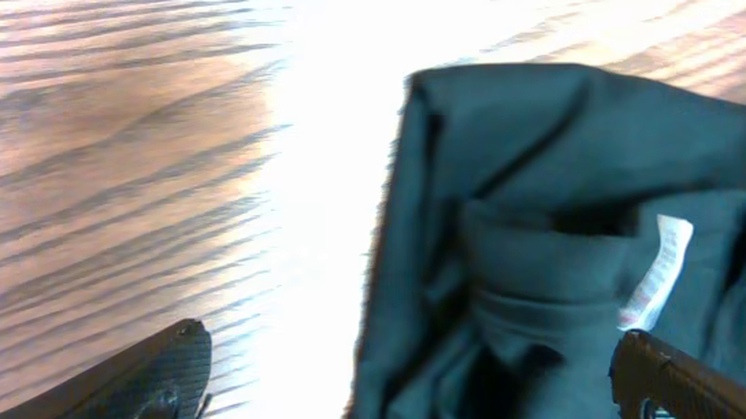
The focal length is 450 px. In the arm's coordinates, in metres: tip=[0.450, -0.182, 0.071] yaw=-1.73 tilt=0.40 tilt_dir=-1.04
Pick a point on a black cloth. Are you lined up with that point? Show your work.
Black cloth: at (555, 152)
Spot straight below the gripper: (348, 236)
Gap right in the image ~ 0.082 m
Gap up in the image ~ 0.030 m
Image right, in the arm's axes = (cos(yaw), sin(yaw)) = (cos(-1.73), sin(-1.73)) = (-0.159, -0.987)
Image up, in the arm's axes = (-sin(yaw), cos(yaw)) = (0.987, -0.159)
Move = gap right * image right + gap up * image up = 0.082 * (-0.159, -0.987) + 0.030 * (0.987, -0.159) = (0.017, -0.086) m
New position = tip + move = (0.450, -0.182) + (0.017, -0.086) = (0.467, -0.268) m
Length of the move = sqrt(0.017**2 + (-0.086)**2) = 0.088 m
Lined up (within 0.02 m)? 0.088 >= 0.02, so no
